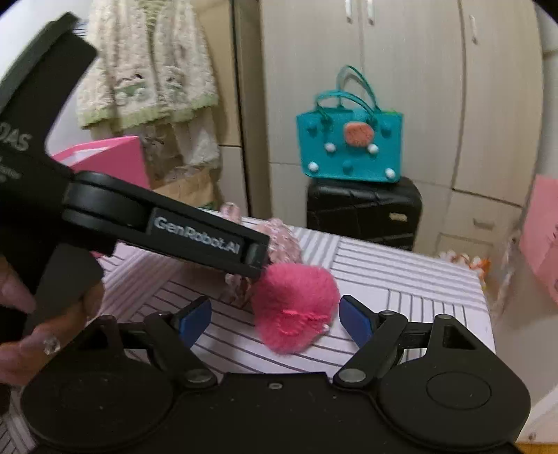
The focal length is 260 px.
How much distance lies between the point at [198, 283] and the point at [84, 138], point to point (inches)? No need to be exact.
~56 inches
between the point at [198, 283] and the point at [167, 147] which is further from camera
the point at [167, 147]
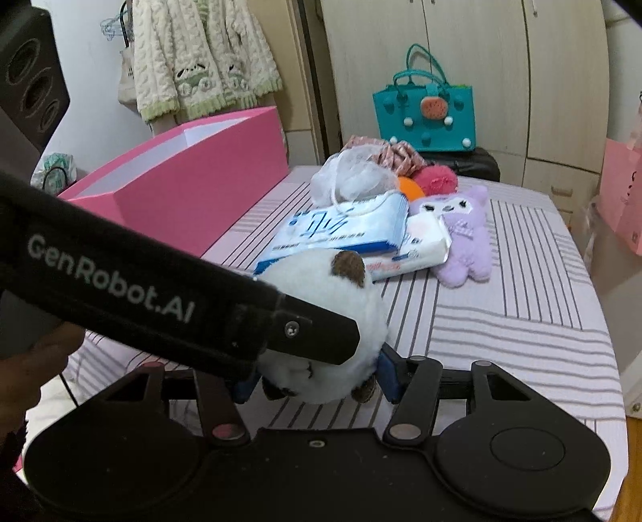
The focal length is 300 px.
How much distance lies between the point at [541, 368] and the point at [454, 245], point to point (inches)? No need to be exact.
~4 inches
between the point at [413, 349] and the point at [454, 245] which is further from camera
the point at [454, 245]
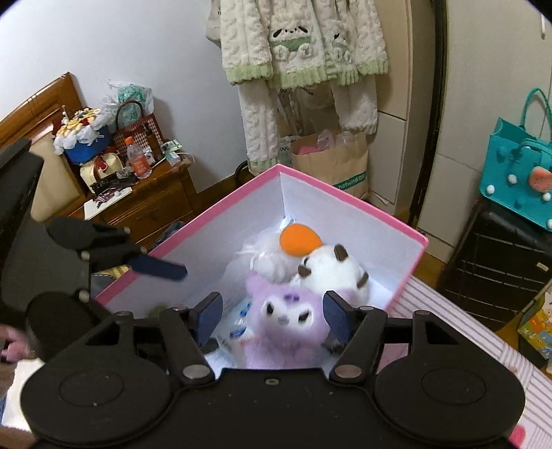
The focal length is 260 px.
How much distance lies between the point at [424, 179] and the point at [474, 217], point to point (inches)? No need to be exact.
~11 inches
between the point at [421, 41] and the point at [367, 265] which is further from camera
the point at [421, 41]
